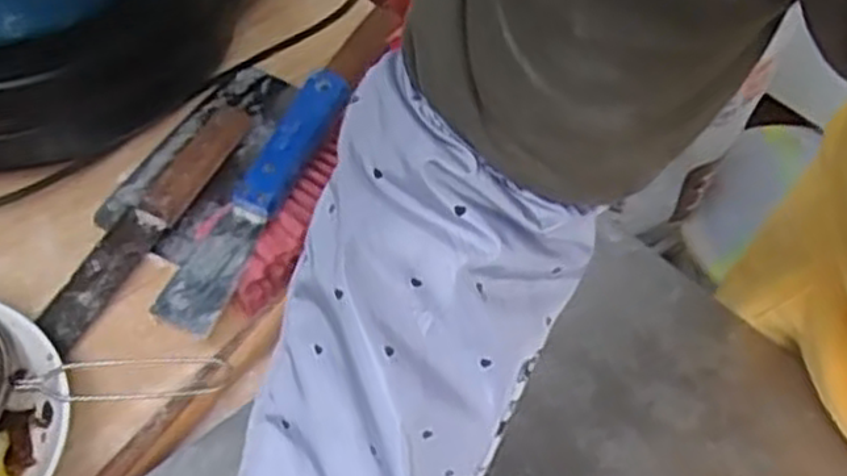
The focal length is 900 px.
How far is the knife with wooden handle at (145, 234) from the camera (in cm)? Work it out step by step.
Opposite edges: (237, 108), (50, 339)
True size: about 21.4 cm
Apparent size = sqrt((237 - 50)^2 + (339 - 108)^2) = 297 px
Distance from the camera = focal length * true size / apparent size = 900 * 21.4 / 297 = 64.8 cm
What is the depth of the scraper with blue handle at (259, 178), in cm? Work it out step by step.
Opposite edges: (348, 86), (177, 327)
True size: about 20.5 cm
Apparent size = sqrt((348 - 177)^2 + (327 - 86)^2) = 296 px
Distance from the camera = focal length * true size / apparent size = 900 * 20.5 / 296 = 62.3 cm
